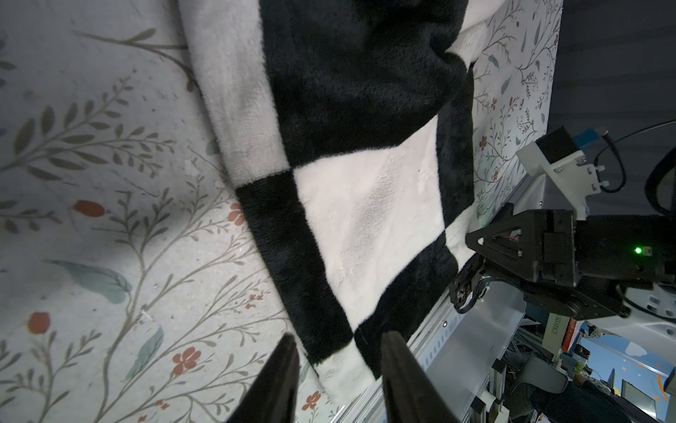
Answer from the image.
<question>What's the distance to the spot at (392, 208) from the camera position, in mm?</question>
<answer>204</answer>
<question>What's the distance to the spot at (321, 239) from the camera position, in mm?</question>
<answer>162</answer>
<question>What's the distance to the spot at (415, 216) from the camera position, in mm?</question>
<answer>230</answer>
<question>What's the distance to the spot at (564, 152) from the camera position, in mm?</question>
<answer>232</answer>
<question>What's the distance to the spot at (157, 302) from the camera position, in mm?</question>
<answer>123</answer>
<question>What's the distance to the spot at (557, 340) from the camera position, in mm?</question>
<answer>673</answer>
